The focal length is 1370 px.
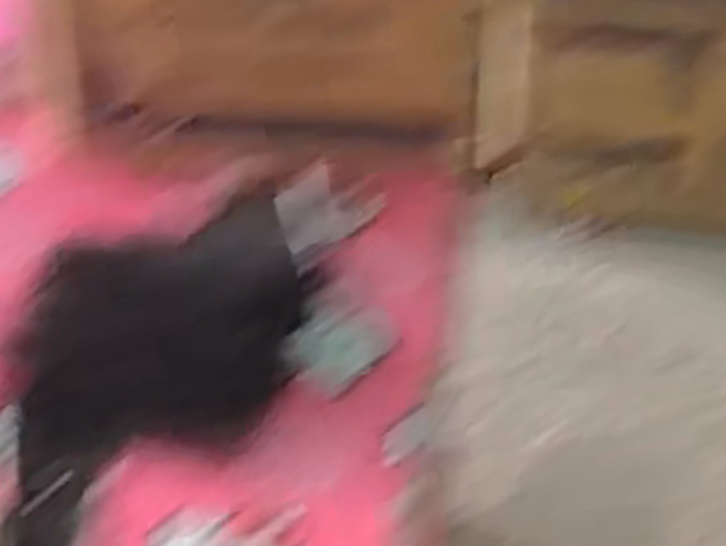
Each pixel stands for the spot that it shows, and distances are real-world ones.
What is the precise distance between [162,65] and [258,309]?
0.22 metres

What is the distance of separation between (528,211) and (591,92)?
0.870 feet

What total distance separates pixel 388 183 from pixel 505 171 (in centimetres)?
151.6

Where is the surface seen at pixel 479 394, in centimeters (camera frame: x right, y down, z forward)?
(17.7, 18.3, 207.4)

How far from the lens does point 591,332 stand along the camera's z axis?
2.10 meters

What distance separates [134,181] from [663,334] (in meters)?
1.25

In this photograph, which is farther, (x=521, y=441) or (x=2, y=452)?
(x=521, y=441)

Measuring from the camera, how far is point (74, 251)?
832 millimetres

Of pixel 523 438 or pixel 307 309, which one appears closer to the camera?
pixel 307 309

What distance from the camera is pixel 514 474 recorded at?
6.105 feet

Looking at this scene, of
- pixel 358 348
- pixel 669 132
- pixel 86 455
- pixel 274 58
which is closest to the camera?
pixel 86 455

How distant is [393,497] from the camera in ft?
2.47

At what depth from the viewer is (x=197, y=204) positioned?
949 millimetres

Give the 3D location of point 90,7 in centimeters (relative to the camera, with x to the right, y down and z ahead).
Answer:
(-18.6, -18.1, 94.1)

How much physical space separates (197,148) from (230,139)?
0.99 inches

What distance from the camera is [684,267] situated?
2153mm

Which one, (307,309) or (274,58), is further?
(274,58)

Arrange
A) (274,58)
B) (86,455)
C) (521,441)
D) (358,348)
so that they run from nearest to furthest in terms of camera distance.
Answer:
(86,455) → (358,348) → (274,58) → (521,441)

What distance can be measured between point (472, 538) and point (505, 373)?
331 mm

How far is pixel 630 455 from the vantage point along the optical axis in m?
1.87

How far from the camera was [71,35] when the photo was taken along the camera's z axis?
96.2cm

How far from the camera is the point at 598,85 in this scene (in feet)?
7.56

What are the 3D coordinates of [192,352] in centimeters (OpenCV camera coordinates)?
(-10.0, 4.6, 81.2)
